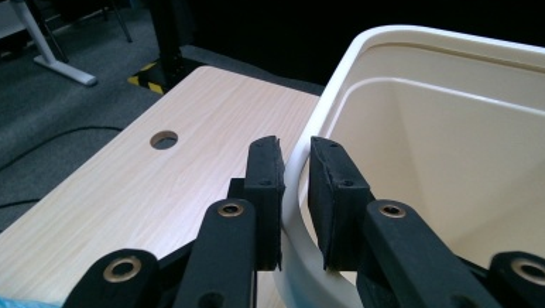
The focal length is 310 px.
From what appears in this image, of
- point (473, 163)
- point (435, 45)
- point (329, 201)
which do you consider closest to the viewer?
point (329, 201)

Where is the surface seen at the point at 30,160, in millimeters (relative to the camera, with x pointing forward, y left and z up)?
(1319, 1070, -28)

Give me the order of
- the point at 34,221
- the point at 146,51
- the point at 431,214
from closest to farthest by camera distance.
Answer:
the point at 431,214, the point at 34,221, the point at 146,51

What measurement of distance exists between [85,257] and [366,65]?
0.41 meters

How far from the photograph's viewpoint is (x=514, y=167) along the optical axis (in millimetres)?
210

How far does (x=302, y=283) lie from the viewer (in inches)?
3.43

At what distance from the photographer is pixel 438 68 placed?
196mm

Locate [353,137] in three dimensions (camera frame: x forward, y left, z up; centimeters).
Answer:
(21.8, -5.7, 1.2)

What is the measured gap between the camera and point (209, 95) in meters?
0.64

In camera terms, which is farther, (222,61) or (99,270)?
(222,61)

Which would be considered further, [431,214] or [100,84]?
[100,84]

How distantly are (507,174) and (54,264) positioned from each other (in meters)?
0.49

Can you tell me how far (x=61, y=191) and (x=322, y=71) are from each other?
1.17 meters

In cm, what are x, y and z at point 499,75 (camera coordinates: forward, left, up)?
(18.9, -14.0, 4.8)

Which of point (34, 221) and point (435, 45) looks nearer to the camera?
point (435, 45)

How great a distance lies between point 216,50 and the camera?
5.401ft

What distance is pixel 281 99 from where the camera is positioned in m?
0.64

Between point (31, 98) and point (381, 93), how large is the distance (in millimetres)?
1988

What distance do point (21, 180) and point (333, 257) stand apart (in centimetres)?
157.8

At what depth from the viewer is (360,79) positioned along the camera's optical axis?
0.20 metres

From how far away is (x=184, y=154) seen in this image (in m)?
0.52

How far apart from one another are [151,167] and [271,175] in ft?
1.52

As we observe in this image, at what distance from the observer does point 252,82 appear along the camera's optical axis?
67.8 cm
